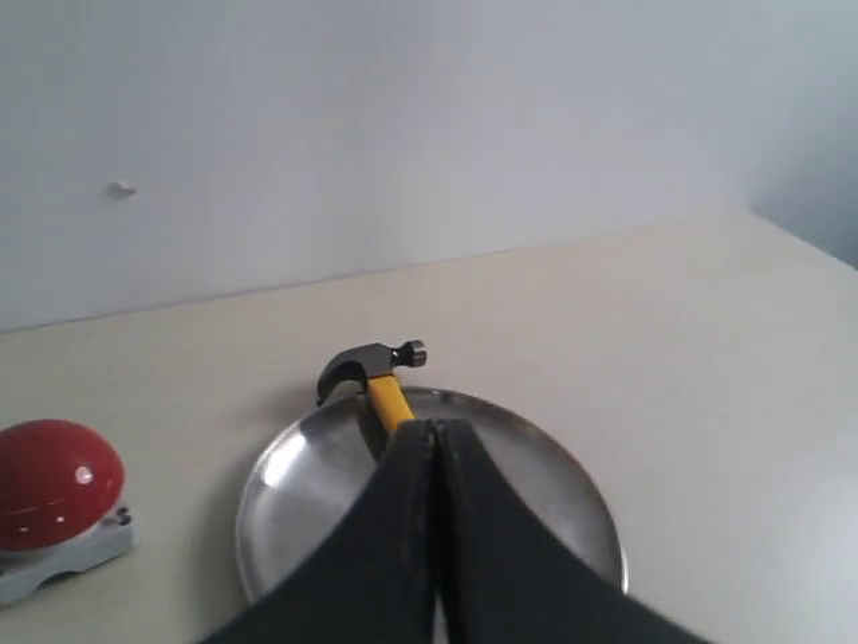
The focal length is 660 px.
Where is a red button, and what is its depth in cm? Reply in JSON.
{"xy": [60, 470], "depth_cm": 39.0}
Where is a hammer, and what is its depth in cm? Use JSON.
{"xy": [368, 362], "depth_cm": 54.9}
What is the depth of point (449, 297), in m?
0.718
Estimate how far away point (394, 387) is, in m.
0.536
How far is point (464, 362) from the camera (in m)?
0.626
